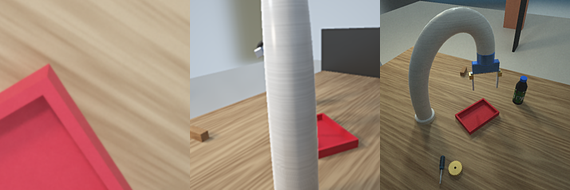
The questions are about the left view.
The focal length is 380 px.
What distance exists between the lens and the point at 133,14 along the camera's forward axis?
0.215 meters

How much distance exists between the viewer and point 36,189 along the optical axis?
0.250 m

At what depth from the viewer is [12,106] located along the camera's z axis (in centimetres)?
20.5

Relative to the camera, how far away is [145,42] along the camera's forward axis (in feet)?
0.725

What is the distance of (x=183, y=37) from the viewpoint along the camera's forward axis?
221mm
